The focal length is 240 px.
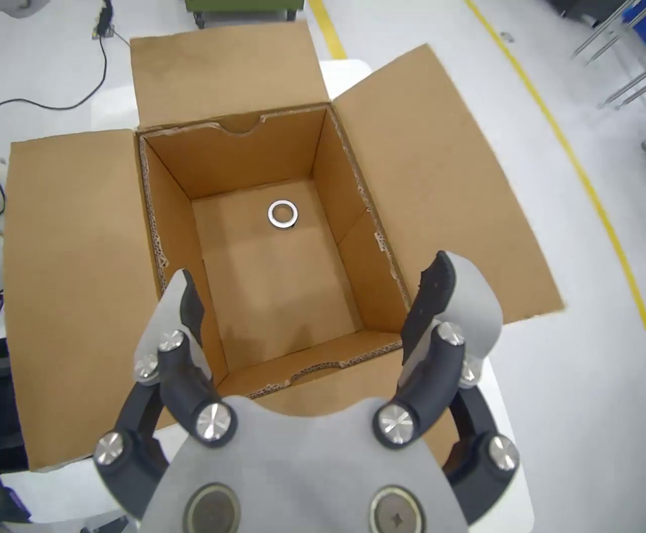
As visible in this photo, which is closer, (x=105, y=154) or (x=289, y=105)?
(x=105, y=154)

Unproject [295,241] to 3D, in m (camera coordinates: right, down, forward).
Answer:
(-0.031, -0.030, 0.410)

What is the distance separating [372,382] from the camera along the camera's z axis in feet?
0.732

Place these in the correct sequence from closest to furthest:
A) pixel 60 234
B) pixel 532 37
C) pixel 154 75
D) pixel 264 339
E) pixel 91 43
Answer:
pixel 60 234 < pixel 154 75 < pixel 264 339 < pixel 91 43 < pixel 532 37

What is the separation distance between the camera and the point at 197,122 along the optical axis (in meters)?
0.270

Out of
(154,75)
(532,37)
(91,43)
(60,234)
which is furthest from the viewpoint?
(532,37)

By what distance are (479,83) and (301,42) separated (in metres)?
2.086

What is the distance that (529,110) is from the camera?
1651 mm

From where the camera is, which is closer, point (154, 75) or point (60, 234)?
point (60, 234)

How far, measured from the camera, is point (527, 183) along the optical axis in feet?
4.673

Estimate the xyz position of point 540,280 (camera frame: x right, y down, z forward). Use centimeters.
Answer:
(19.8, 1.8, 19.4)

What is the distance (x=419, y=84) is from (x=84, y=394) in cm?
43.3

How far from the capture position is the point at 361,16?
5.236ft

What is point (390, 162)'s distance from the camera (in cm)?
26.0

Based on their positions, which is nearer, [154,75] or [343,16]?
[154,75]

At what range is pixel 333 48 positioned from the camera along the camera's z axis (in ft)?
4.713

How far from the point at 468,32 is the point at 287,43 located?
260.1 centimetres

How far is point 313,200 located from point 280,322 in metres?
0.220

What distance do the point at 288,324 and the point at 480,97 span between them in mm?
2141

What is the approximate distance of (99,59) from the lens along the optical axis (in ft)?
3.808

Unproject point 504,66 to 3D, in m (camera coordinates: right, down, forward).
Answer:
(1.581, -1.584, 1.761)

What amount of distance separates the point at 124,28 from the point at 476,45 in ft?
8.325

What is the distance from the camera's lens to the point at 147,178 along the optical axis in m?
0.249
